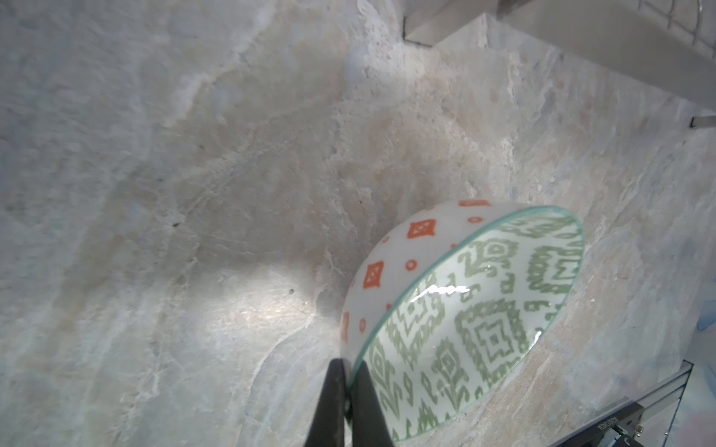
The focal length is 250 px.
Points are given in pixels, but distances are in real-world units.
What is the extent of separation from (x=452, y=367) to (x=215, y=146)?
167 millimetres

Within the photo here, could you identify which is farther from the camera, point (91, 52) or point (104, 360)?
point (104, 360)

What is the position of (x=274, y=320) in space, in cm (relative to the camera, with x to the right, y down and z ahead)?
(-4.4, 4.8, 14.2)

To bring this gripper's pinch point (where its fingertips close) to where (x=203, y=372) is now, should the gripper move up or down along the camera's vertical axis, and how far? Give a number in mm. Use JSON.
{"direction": "down", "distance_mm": 20}

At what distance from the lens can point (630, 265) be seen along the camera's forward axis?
297 mm

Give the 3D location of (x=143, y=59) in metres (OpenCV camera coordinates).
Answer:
(-0.082, -0.062, 0.099)

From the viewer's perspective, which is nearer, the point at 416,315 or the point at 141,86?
the point at 141,86

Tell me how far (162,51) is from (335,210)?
97mm

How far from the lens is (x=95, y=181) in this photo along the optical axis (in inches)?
3.96

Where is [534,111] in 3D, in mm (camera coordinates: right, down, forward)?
(134, -81, 185)

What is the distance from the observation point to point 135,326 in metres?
0.116

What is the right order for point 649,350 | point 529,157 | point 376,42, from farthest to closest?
point 649,350 > point 529,157 > point 376,42

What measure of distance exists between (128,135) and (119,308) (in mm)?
71

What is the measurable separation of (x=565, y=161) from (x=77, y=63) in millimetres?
305

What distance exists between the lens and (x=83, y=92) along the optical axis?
94 mm

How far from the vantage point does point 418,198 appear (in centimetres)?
16.2

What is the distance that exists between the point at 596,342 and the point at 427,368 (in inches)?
12.12

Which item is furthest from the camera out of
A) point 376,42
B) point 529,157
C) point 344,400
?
point 529,157

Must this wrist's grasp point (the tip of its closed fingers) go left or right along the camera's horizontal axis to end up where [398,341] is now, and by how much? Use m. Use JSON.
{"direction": "right", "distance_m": 0.026}

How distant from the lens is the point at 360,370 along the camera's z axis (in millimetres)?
86

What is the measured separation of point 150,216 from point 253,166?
4.8 cm

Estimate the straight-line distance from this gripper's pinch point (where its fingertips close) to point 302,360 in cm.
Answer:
7.1

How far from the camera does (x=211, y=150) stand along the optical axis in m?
0.113

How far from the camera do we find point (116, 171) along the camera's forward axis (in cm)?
10.2

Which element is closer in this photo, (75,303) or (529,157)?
(75,303)

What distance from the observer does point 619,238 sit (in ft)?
0.898

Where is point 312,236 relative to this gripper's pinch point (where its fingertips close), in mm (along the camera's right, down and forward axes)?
(-22, -47, 46)
